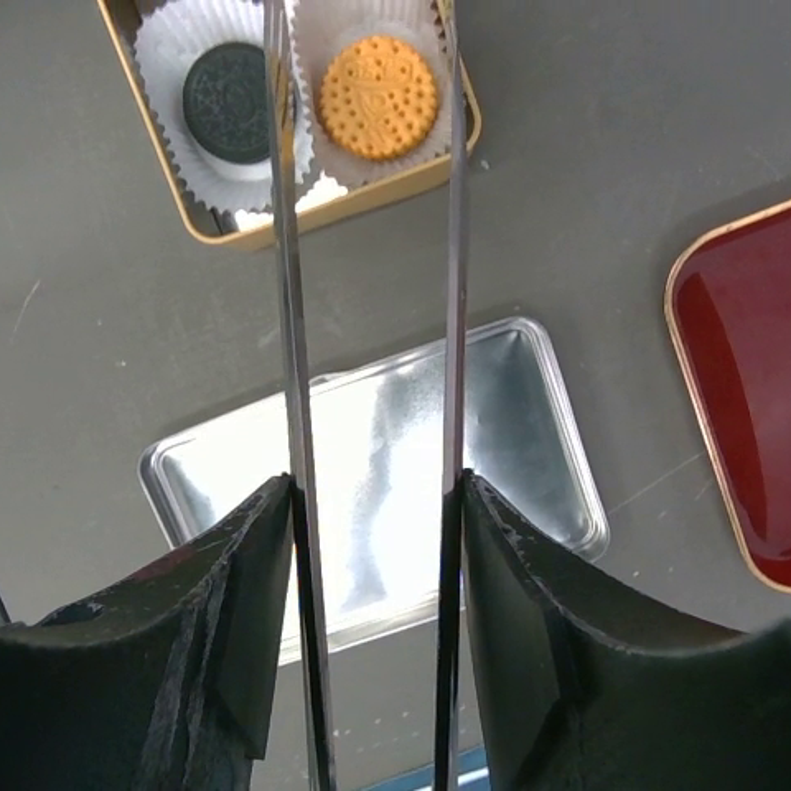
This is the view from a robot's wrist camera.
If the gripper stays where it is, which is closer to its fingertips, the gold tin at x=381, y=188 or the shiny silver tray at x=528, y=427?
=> The gold tin
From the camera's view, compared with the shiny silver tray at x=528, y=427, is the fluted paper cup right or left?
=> Left
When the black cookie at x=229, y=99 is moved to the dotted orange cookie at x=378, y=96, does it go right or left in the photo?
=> Right
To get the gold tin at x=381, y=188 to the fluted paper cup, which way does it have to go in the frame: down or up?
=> Up
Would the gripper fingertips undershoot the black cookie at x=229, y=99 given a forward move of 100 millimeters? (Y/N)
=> Y
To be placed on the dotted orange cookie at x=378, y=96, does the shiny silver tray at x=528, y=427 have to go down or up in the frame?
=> Up
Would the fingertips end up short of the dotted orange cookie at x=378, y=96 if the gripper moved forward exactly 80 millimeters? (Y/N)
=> Y
